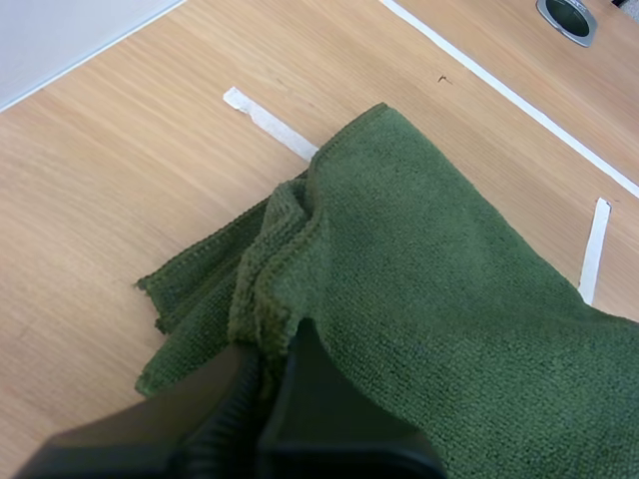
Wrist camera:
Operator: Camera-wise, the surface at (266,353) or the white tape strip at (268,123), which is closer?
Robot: The surface at (266,353) is the nearer one.
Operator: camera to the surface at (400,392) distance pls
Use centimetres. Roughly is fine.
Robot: The camera is 16 centimetres from the surface at (400,392).
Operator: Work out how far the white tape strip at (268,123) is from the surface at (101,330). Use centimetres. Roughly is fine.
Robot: Best guess: 13 centimetres.
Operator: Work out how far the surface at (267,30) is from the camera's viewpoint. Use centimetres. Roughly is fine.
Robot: The surface at (267,30) sits about 24 centimetres away.
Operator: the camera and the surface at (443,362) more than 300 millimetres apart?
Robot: No.
